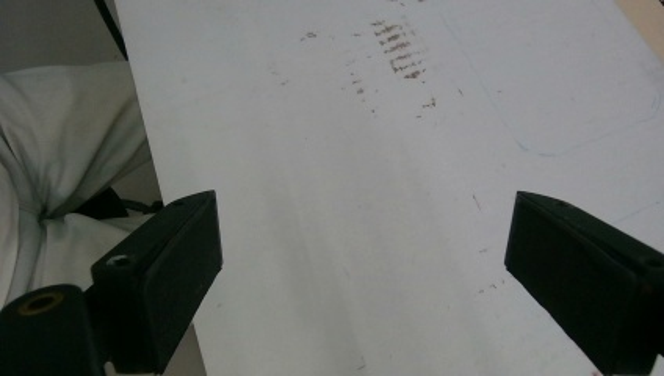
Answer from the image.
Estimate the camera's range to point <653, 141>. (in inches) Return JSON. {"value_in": 12.6}
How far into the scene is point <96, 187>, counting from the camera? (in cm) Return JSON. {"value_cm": 45.3}
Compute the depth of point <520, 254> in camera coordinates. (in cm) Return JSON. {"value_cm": 9.2}
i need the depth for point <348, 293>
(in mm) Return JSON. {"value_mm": 251}
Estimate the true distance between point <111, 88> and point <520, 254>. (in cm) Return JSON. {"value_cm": 48.8}
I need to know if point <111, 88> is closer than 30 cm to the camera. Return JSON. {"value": false}
